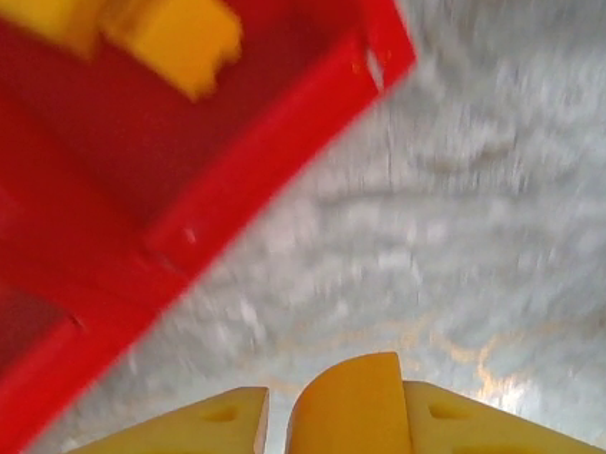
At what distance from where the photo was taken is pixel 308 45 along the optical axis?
0.689ft

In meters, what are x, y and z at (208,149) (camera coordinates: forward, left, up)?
(0.211, 0.035, 0.029)

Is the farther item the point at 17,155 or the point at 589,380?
the point at 589,380

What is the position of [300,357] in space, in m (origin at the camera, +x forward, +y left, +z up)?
(0.220, 0.001, -0.050)

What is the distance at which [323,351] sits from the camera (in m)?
0.22

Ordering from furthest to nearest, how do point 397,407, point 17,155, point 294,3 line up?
1. point 294,3
2. point 17,155
3. point 397,407

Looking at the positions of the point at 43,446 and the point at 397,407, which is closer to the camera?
the point at 397,407

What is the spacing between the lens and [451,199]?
21.7 cm

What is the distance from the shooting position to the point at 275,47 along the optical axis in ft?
0.69

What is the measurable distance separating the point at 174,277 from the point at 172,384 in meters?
0.06

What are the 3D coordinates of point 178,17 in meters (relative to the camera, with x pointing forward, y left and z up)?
(0.184, 0.041, 0.069)

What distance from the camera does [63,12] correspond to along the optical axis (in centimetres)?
18.1

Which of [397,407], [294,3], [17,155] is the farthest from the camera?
[294,3]

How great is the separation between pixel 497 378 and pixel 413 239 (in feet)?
0.21

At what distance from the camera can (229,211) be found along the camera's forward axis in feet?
0.58

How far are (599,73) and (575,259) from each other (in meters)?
0.07

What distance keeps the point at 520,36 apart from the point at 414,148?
61 millimetres

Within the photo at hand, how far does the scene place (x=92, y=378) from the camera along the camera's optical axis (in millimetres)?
188

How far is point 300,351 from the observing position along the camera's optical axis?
0.722ft

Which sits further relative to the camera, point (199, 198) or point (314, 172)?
point (314, 172)

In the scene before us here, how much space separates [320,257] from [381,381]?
13.6 cm

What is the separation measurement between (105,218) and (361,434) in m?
0.13

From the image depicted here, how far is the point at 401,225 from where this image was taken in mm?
217
